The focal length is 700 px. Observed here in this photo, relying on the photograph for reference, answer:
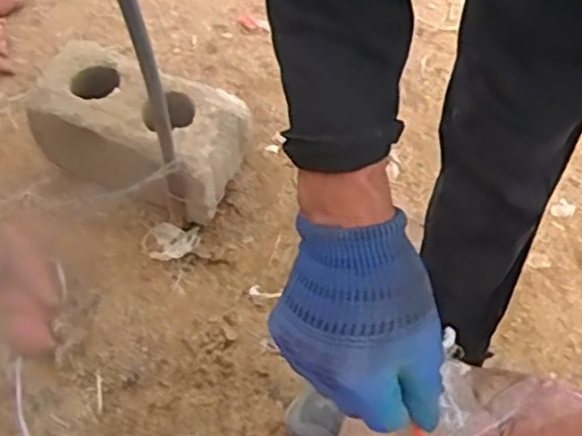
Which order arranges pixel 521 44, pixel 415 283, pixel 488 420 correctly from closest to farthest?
pixel 415 283
pixel 488 420
pixel 521 44

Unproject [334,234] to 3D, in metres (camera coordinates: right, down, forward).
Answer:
(0.025, 0.009, 0.432)

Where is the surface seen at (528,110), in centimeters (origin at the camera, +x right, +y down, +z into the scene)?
(22.3, -10.5, 68.9)

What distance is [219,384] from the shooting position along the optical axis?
1048mm

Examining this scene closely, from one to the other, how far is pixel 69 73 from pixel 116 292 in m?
0.386

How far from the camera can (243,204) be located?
1.216 m

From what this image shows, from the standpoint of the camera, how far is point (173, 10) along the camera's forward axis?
5.042 ft

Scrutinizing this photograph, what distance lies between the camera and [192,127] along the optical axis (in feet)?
3.641

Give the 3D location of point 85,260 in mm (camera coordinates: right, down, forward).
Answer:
(-361, 74, 1199)

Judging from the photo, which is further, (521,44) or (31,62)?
(31,62)

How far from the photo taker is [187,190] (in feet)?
3.687

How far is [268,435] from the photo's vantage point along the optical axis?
1.017m

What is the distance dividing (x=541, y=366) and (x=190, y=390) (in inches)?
20.73

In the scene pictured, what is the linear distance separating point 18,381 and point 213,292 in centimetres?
33.2

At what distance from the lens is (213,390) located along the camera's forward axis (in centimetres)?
104.4

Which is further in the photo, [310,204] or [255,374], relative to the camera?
[255,374]

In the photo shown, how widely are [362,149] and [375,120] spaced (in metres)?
0.019

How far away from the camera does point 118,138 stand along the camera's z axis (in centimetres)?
110.0

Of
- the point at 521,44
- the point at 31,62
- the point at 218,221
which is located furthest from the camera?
the point at 31,62

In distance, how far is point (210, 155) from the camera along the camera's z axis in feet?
3.600

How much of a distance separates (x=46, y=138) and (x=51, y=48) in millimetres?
306

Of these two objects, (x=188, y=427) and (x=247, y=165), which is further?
(x=247, y=165)

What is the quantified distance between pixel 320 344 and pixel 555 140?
16.17 inches
